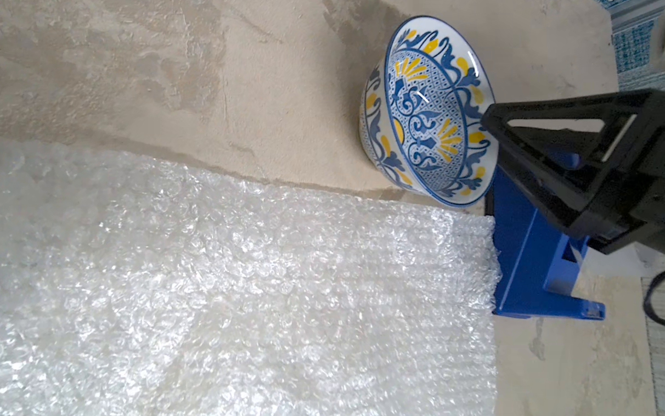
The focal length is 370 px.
### What is the depth value of the bubble wrap at (195, 317), in inches? Just the number.
7.2

### What is the depth value of the blue tape dispenser at (538, 260), in inches? Just the number.
13.6

### What is the depth value of the bowl at (429, 110), in inches? Just the number.
12.1

### What is the depth value of the spot at pixel (633, 376), in inches? Just the number.
22.0

### What is the depth value of the spot at pixel (80, 324), in inches? Just the number.
5.8

